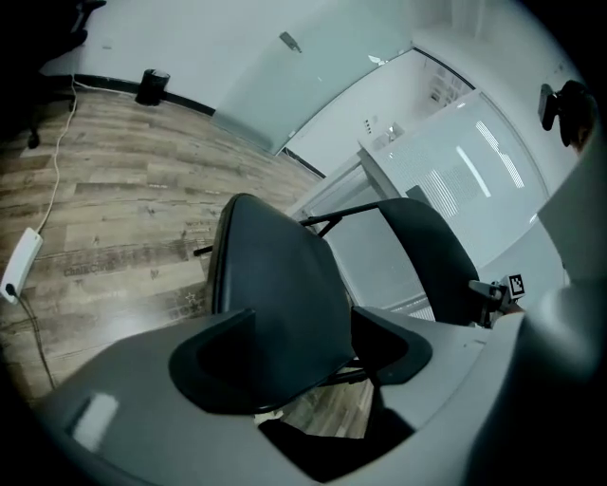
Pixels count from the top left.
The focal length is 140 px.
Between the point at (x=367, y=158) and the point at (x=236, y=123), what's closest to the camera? The point at (x=367, y=158).
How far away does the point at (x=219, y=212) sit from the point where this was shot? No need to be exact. Roughly 0.70 m.
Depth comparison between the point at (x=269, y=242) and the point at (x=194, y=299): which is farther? The point at (x=194, y=299).
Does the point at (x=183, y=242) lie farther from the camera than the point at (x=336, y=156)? No.
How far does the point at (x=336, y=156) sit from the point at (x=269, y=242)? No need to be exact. Roughly 3.04 m.
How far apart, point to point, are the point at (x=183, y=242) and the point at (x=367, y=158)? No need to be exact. Roughly 0.93 m.
